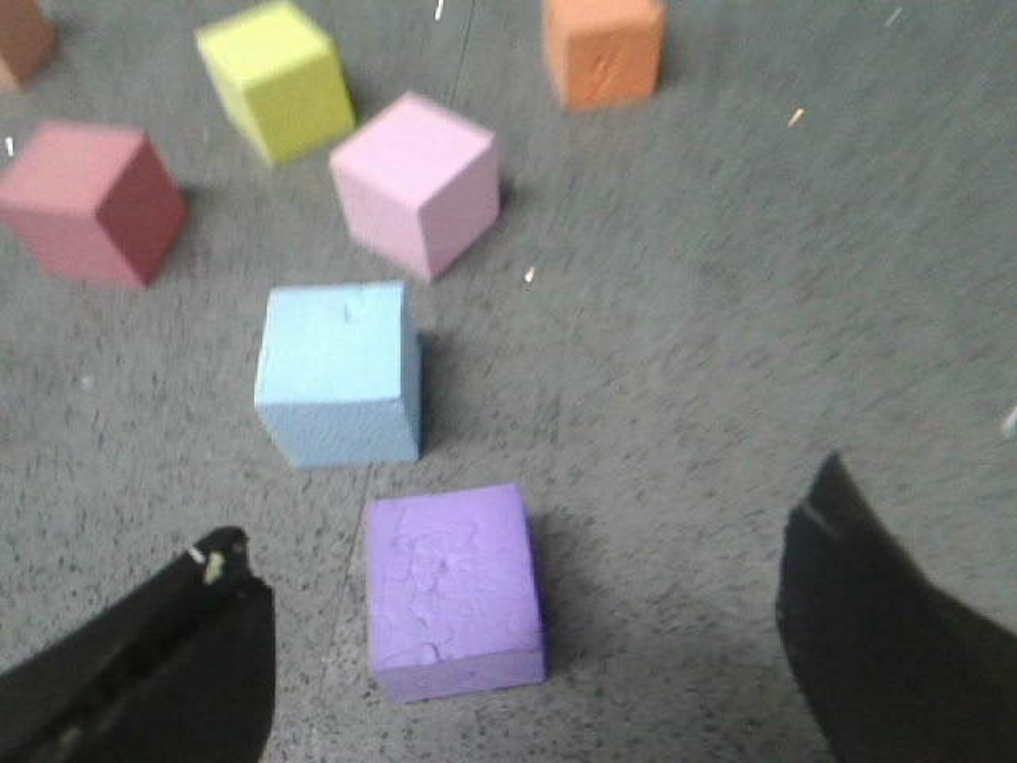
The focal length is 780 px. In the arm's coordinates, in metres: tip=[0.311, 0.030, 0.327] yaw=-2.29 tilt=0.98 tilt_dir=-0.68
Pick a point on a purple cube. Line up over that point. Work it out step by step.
Purple cube: at (453, 608)
Going straight down, the gripper lands: below the image
Gap right in the image ≈ -0.034 m
Gap up in the image ≈ 0.048 m
Image right, in the arm's axes = (cos(yaw), sin(yaw)) = (cos(-2.29), sin(-2.29)) = (-0.659, -0.752)
Image up, in the arm's axes = (-sin(yaw), cos(yaw)) = (0.752, -0.659)
Move = gap right × image right + gap up × image up = -0.034 × (-0.659, -0.752) + 0.048 × (0.752, -0.659) = (0.059, -0.006) m
Goal = tip + move = (0.311, 0.030) + (0.059, -0.006) = (0.370, 0.024) m
Length of the move = √(0.059² + (-0.006)²) = 0.059 m
Lined up before the move (within 0.02 m)? 0.059 ≥ 0.02, so no
